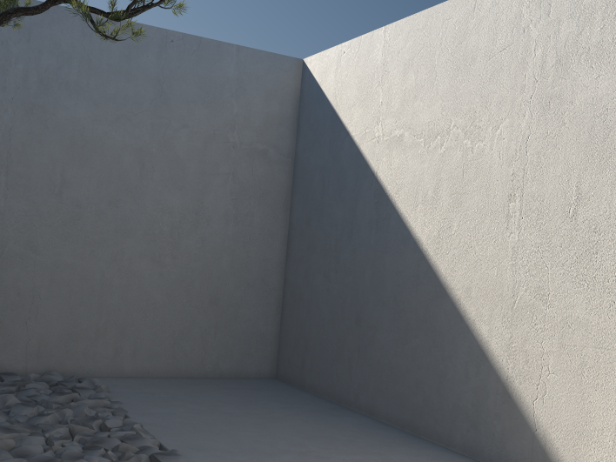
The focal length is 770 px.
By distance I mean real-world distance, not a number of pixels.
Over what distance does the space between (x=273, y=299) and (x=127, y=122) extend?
190 centimetres

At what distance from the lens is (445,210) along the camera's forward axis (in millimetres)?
4772

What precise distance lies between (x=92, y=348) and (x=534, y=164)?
357 centimetres

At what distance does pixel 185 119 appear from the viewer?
6.20 metres

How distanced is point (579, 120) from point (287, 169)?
10.3ft

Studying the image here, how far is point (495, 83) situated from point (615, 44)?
0.83 metres

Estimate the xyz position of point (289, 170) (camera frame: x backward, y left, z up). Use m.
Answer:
(-6.64, 0.16, 0.52)

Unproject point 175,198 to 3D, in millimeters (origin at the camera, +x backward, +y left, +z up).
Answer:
(-6162, 1062, 256)

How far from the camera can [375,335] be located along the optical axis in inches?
209

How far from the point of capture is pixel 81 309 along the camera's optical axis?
5814 millimetres

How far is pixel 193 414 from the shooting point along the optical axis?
4831 millimetres

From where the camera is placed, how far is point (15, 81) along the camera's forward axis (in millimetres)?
5590

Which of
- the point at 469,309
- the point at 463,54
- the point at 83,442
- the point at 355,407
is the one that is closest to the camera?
the point at 83,442

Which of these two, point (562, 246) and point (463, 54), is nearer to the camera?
point (562, 246)

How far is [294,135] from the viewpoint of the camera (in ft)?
21.8

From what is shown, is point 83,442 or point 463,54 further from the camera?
point 463,54

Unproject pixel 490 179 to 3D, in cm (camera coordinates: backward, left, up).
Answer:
(-444, -104, 29)

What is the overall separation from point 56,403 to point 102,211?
1687mm

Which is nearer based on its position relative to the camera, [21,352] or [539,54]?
[539,54]

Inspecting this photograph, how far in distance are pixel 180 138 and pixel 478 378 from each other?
10.3ft

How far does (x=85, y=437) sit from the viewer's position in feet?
12.9

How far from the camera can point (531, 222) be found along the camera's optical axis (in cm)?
412

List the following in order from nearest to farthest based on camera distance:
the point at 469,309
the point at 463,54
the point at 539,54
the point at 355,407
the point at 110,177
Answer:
the point at 539,54 → the point at 469,309 → the point at 463,54 → the point at 355,407 → the point at 110,177
